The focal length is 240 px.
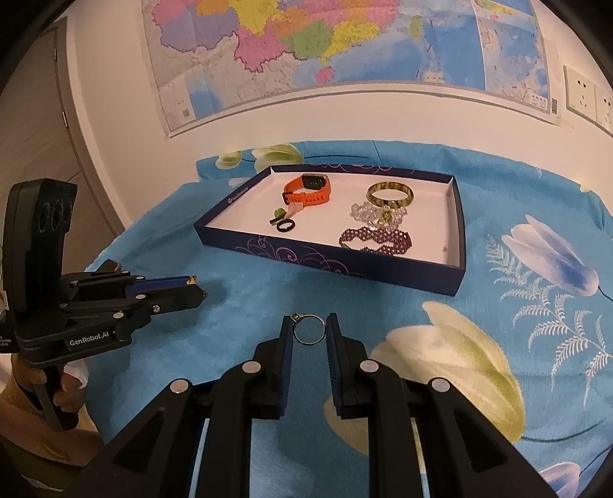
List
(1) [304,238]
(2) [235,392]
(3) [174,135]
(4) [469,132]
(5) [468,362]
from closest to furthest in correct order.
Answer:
1. (2) [235,392]
2. (5) [468,362]
3. (1) [304,238]
4. (4) [469,132]
5. (3) [174,135]

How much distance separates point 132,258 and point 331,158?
0.39m

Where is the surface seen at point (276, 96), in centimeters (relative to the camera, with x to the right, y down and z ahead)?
(-6.2, -33.1, 37.2)

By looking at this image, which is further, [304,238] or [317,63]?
[317,63]

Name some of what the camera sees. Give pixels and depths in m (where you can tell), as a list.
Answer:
- silver ring (309, 330)
- orange watch (308, 192)
- purple beaded bracelet (377, 239)
- black ring (286, 225)
- green bangle (390, 194)
- dark blue tray (345, 270): 0.200 m

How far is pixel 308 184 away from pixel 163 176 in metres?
0.65

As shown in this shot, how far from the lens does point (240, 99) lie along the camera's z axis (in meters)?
0.40

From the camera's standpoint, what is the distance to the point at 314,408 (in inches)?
5.00

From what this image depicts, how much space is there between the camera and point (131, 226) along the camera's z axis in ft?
1.33

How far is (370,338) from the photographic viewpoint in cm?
15.5

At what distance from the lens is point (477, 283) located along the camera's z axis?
16.5 cm

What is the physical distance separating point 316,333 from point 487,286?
0.503 ft

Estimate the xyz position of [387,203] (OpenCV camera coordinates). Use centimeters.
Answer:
(9.6, -7.4, 26.5)

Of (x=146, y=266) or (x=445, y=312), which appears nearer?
(x=445, y=312)

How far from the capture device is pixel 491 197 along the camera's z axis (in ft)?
0.81

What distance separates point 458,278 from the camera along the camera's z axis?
0.15 meters

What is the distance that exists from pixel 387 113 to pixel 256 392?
421mm

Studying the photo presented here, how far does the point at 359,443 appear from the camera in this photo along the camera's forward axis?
10.5cm
